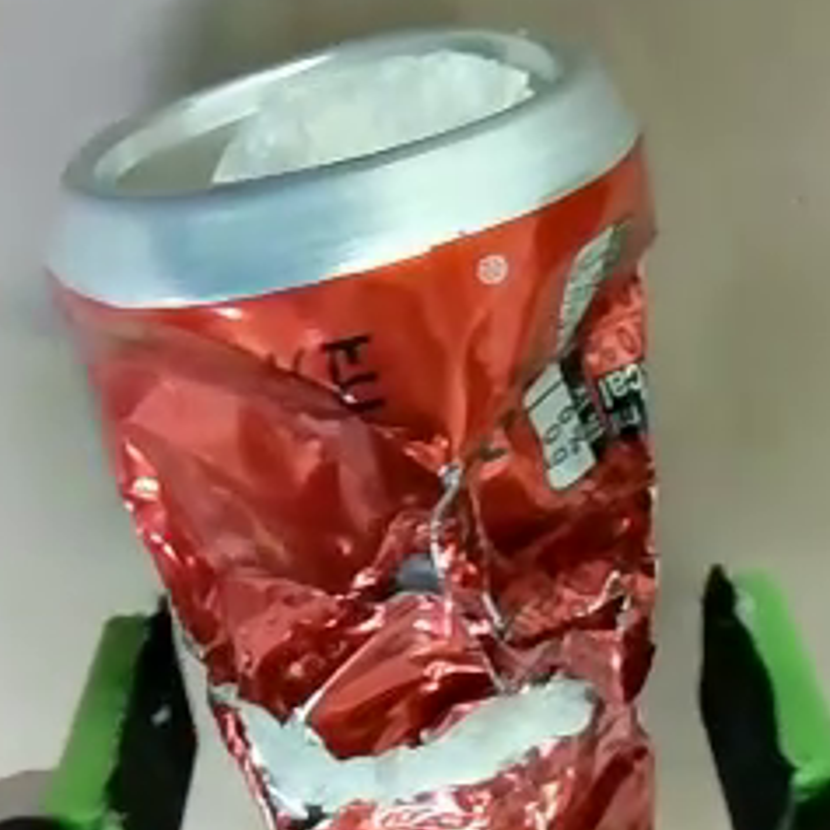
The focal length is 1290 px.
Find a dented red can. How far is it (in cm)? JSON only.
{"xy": [379, 544], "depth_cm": 10.9}
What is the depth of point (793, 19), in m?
0.123
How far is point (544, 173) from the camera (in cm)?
10.0
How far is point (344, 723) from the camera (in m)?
0.118
